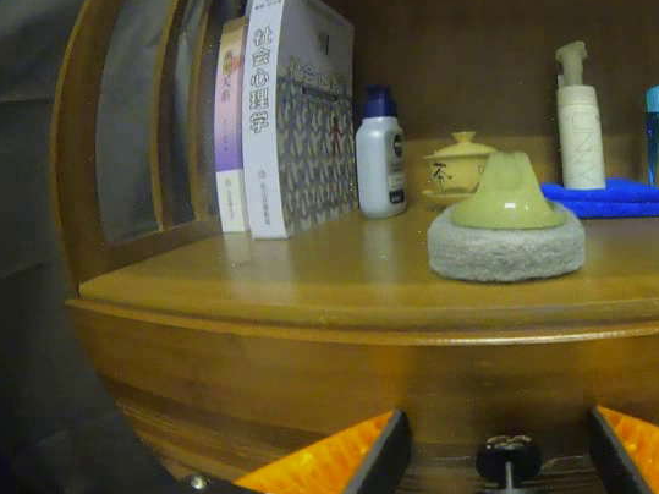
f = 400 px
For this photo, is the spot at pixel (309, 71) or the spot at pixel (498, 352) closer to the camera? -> The spot at pixel (498, 352)
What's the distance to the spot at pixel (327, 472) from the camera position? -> ~4.2 inches
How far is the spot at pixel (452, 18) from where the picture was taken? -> ~16.0 inches
